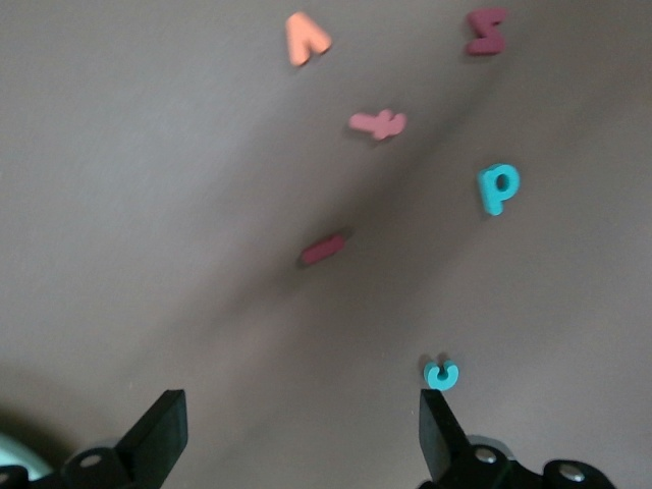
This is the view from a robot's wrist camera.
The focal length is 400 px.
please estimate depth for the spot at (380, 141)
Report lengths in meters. Looking through the camera, the spot at (380, 141) is about 0.249 m away.
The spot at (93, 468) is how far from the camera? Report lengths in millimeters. From the lens, the spot at (93, 468) is about 100 mm away.
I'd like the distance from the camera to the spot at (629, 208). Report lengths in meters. Looking through the camera, the spot at (629, 208) is about 0.290 m away.
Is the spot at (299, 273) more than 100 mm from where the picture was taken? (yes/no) Yes.
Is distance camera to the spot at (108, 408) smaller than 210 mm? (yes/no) No.
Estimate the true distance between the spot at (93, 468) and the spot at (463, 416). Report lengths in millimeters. As the crow flies, the spot at (93, 468) to the spot at (463, 416) is 281 mm.
